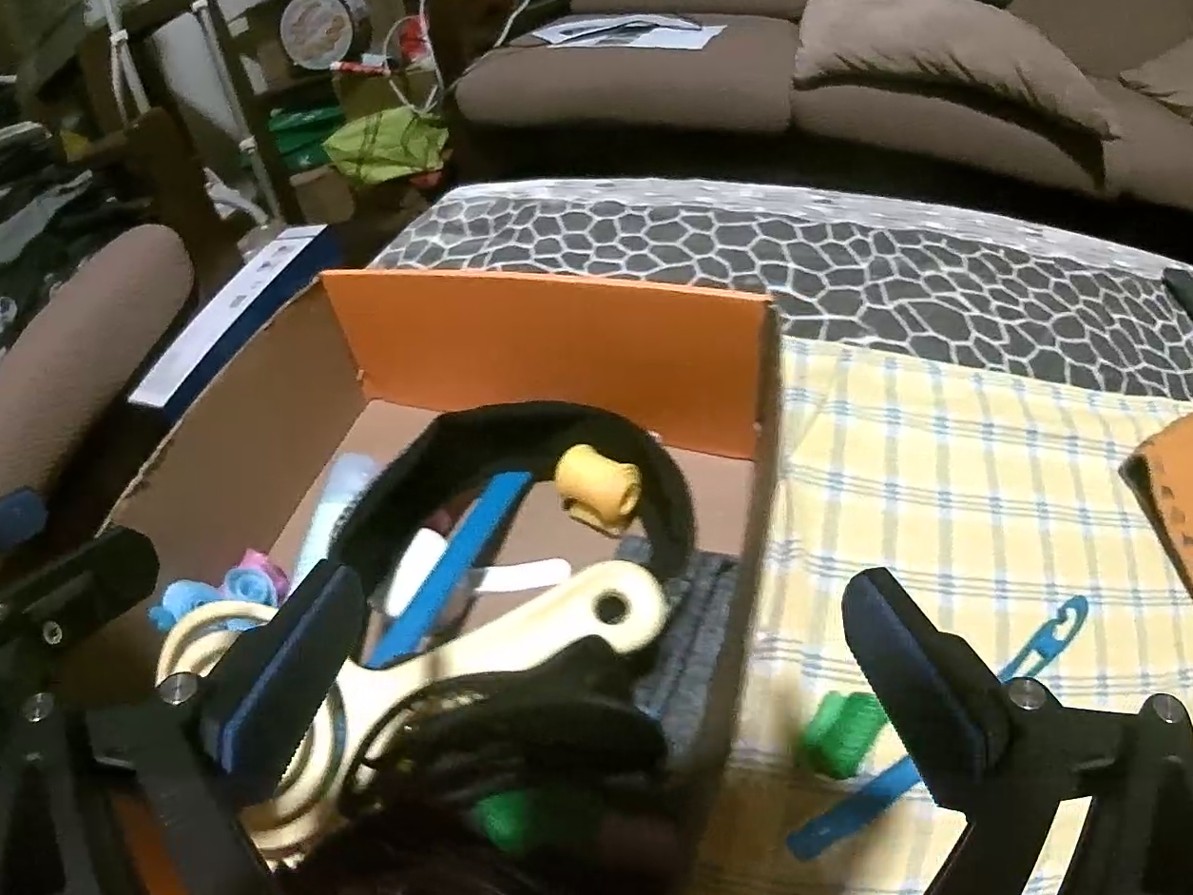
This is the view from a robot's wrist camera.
<question>Order the black headband and the cream spiral-headed brush by distance to the camera: which is closest?</question>
<answer>the cream spiral-headed brush</answer>
<question>depth of the blue comb-like strip</question>
<answer>approximately 0.160 m</answer>
<question>Determine whether the yellow roller at (x=598, y=497) is narrower than 0.06 m. Write 1 for yes and 0 for no.</question>
<answer>1</answer>
<question>In the actual world, the yellow roller at (x=598, y=497) is how far from the black headband at (x=522, y=431)?</question>
<answer>approximately 0.046 m</answer>
<question>I want the one farther from the camera, the open orange cardboard box or the green roller at (x=840, y=730).</question>
<answer>the open orange cardboard box</answer>
